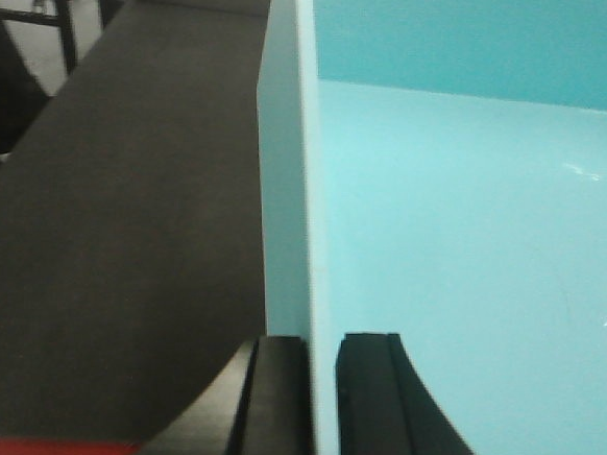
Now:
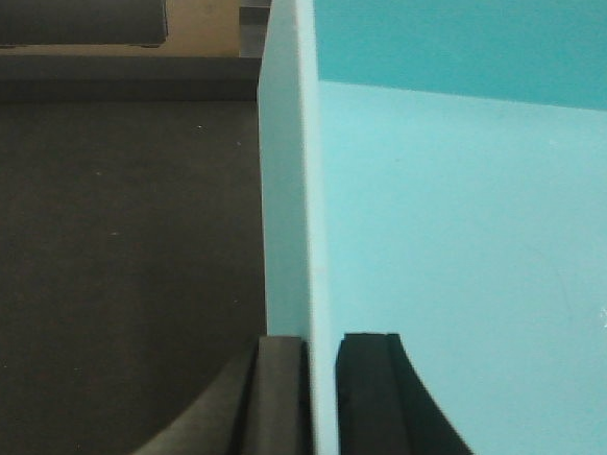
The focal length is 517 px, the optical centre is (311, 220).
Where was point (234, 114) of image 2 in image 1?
[236, 112]
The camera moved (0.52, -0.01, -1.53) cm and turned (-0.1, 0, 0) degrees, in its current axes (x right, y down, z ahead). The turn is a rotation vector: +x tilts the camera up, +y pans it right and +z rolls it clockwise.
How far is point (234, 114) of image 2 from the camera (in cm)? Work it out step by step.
In image 1: (236, 112)
Lens distortion: small
Without the rotation = (236, 112) rotated by (0.1, 0, 0) degrees = (236, 111)
Disparity in y = 111 - 114 = -3 px, too small to triangulate
Depth by eye ≈ 84.3 cm
